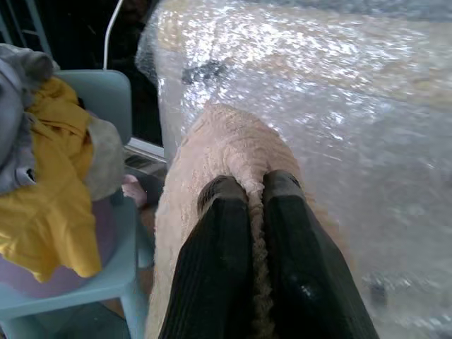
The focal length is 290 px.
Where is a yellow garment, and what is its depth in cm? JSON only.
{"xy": [47, 222], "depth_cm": 38.4}
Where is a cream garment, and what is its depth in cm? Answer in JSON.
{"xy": [228, 143], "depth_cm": 10.9}
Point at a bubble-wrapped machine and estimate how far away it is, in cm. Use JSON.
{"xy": [349, 77], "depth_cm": 24.2}
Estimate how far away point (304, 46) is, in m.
0.254
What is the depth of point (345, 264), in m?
0.059
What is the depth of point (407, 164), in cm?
24.6
